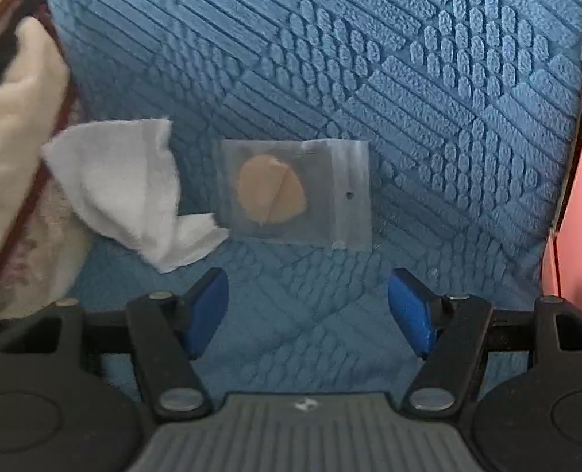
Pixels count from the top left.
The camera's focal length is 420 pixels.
(1) Which of pixel <450, 252> and the white cloth located at <123, 188> is at the front, depth-wise?
Solution: pixel <450, 252>
(2) Which one's nearer, pixel <343, 172> or pixel <544, 227>?
Solution: pixel <544, 227>
(3) Which is more close to camera, pixel <165, 328> or pixel <249, 178>?
Solution: pixel <165, 328>
(4) Estimate the real-world distance between the white cloth located at <123, 188> and pixel <165, 328>. A rough figure will do.
Solution: 27cm
